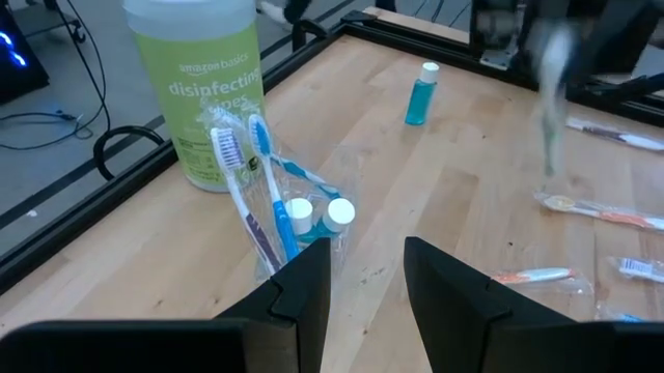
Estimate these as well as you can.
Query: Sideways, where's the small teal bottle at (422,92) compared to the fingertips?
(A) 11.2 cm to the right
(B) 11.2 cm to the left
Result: (A)
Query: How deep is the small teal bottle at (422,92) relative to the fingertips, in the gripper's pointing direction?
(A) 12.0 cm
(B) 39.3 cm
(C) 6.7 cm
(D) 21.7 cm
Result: (B)
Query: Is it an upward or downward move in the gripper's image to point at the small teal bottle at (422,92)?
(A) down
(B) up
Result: (B)
